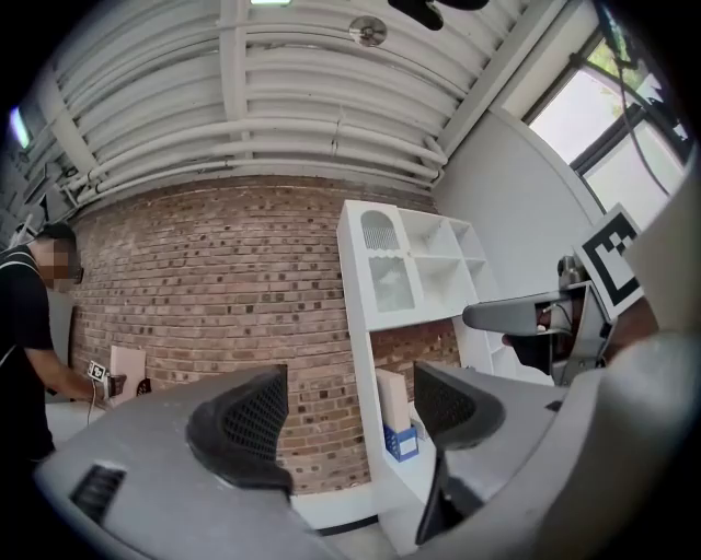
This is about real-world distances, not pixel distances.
Next, the distance between point (343, 184) and point (486, 288). Use a full sentence. -> The estimated distance from point (486, 288) to point (343, 184) is 1.428 m.
Is the hutch at (411, 275) less than 0.54 m from the camera? Write 1 for yes and 0 for no. -> 0
Work out how far point (413, 181) is from the camera's viewpoint. Use a full sentence. -> Relative to the camera, point (413, 181) sits at a depth of 1.412 m.
Point (264, 397) is how far from the hutch at (411, 275)? Use a full sentence. -> A string stretched from the hutch at (411, 275) to point (264, 397) would measure 0.758 m.
What's the depth to point (342, 206)? Use a full sentence. -> Point (342, 206) has a depth from the camera of 1.237 m.
